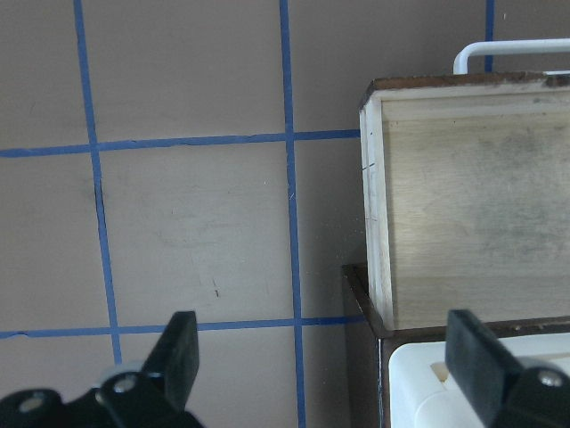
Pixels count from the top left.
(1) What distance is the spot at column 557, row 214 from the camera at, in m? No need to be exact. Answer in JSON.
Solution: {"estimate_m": 0.40}
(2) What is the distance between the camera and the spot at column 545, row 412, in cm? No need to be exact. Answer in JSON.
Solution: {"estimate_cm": 8}
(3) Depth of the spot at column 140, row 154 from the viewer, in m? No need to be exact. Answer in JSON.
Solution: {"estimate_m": 0.51}
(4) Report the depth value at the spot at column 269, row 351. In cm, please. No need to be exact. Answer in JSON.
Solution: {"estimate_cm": 55}
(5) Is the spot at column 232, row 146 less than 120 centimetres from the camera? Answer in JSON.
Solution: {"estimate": true}
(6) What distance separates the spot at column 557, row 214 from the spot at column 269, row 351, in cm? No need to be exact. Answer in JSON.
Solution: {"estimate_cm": 37}
